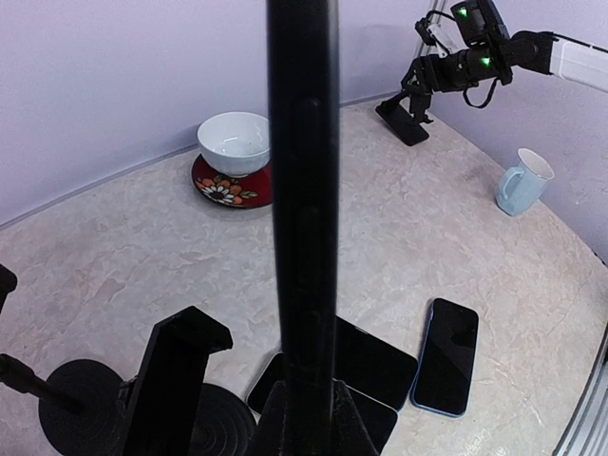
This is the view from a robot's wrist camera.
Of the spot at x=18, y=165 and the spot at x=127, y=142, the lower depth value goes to the spot at x=18, y=165.
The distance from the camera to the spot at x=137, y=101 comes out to 443 mm.
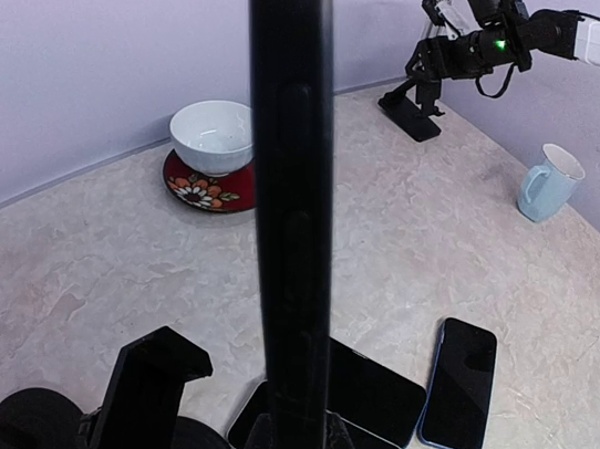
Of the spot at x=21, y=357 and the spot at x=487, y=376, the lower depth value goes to the spot at x=21, y=357.
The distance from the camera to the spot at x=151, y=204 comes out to 461 mm.
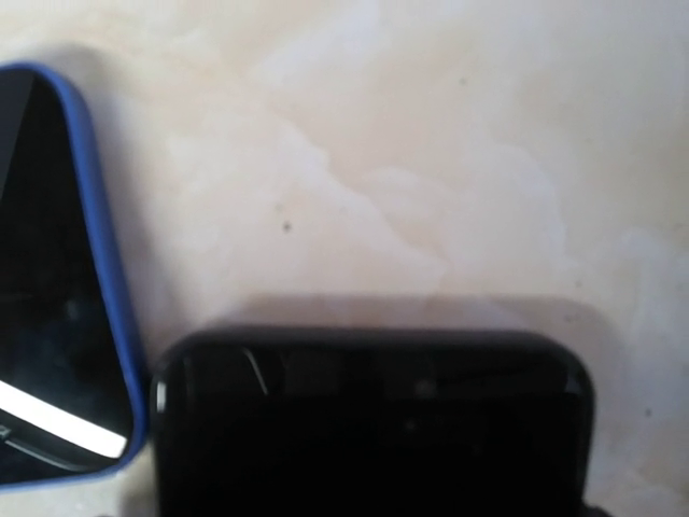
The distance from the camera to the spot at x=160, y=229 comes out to 91 mm.
